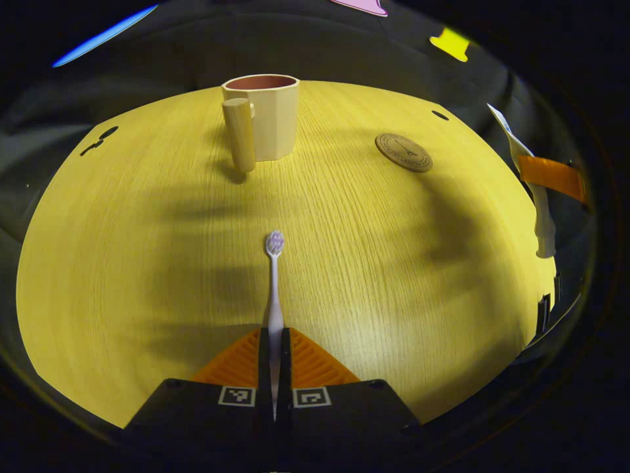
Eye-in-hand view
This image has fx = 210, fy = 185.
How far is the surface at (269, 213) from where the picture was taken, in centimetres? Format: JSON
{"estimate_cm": 18.3}
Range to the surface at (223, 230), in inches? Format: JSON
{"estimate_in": 6.6}
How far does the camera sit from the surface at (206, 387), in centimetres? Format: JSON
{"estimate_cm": 5.5}
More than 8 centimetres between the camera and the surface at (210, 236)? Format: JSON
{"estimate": true}
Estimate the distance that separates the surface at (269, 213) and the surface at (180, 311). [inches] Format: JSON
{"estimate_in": 4.8}
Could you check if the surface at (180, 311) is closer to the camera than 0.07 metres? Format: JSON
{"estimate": false}
